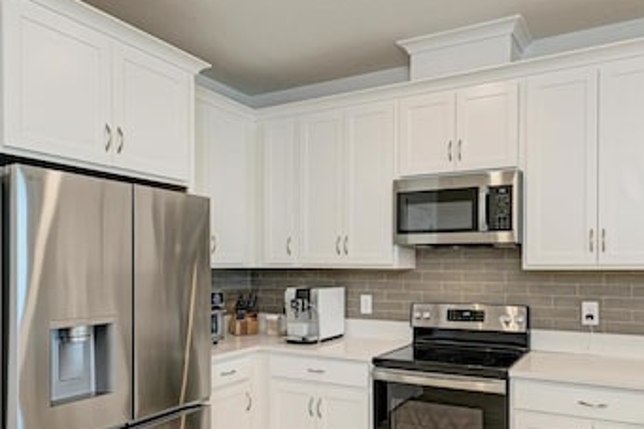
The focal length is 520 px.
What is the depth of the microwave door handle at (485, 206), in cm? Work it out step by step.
Edges: (484, 186), (484, 231)
Real span ≈ 23.6 cm
Apparent span = 231 − 186 = 45 px
Distance from the camera = focal length × real span ÷ apparent span = 520 × 23.6 ÷ 45 = 272.7 cm
